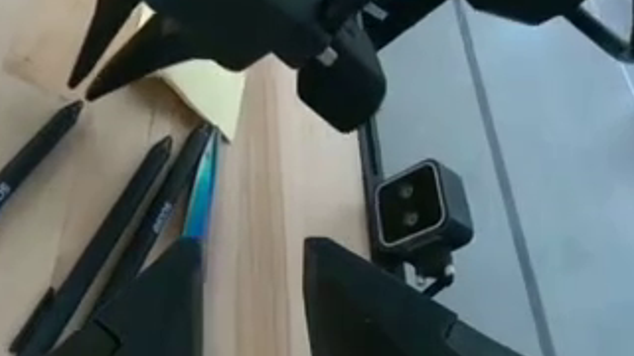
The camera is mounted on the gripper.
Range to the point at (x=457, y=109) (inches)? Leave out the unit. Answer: 99
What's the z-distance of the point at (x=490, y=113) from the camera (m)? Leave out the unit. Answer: 2.69
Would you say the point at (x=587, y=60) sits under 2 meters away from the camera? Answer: nope
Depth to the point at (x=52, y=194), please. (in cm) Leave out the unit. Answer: 26
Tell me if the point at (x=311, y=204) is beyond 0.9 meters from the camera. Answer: nope
